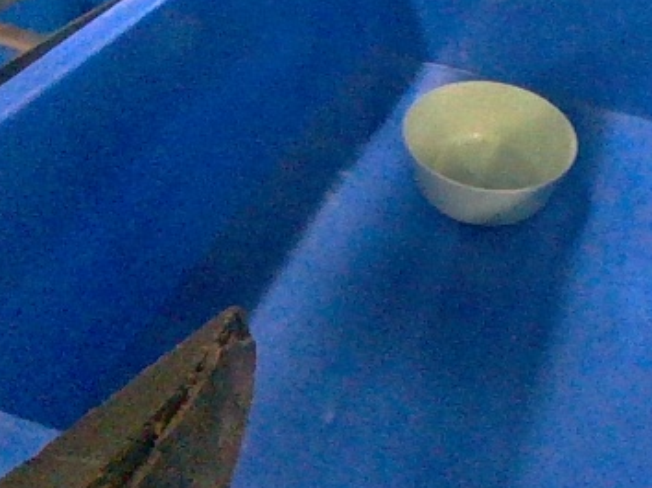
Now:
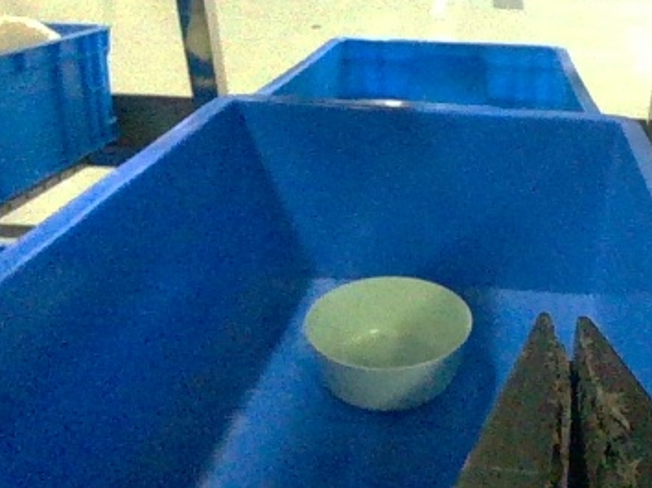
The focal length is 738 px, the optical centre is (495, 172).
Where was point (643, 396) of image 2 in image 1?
on the gripper
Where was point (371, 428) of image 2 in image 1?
[453, 236]
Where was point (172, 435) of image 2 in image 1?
[266, 203]
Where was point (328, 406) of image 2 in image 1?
[416, 204]
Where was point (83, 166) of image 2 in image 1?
out of view
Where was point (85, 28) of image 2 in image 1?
out of view
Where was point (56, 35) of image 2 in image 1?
out of view
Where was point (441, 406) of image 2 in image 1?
[526, 228]
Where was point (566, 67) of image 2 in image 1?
out of view
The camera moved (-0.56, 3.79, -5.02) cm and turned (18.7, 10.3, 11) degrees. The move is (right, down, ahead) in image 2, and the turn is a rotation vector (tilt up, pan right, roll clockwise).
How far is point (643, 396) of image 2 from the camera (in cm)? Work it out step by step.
Match in image 1: it moves with the camera, so can't triangulate
Estimated depth ≈ 8.1 cm
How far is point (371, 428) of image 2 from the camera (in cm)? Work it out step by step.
Match in image 1: (453, 236)
Lens distortion: small
Without the rotation = (453, 236) rotated by (-18.7, -10.3, -11) degrees = (346, 522)
Parallax in y = 522 - 428 = 94 px
Pixels from centre = 522 - 172 = 350 px
Depth = (focal length × move down - pixels from centre × move ahead) / parallax = (738 × 3.79 - 350 × (-5.02)) / 94 = (2797.02 - (-1757)) / 94 = 4554.02 / 94 = 48.4 cm
